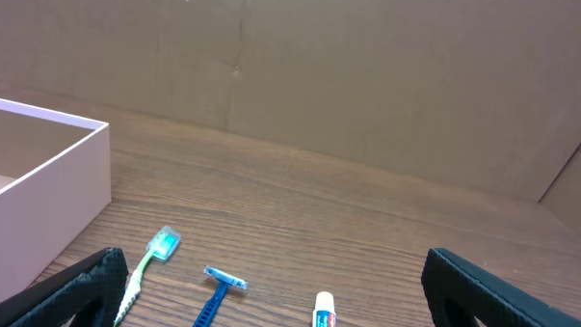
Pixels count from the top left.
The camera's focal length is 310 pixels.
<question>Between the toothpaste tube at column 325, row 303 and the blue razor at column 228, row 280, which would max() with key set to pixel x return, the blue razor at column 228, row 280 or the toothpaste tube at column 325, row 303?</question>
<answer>The toothpaste tube.</answer>
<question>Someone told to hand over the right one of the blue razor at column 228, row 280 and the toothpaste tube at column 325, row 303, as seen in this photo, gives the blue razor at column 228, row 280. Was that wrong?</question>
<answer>Yes.</answer>
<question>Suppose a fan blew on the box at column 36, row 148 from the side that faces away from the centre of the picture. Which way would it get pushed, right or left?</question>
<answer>Right.</answer>
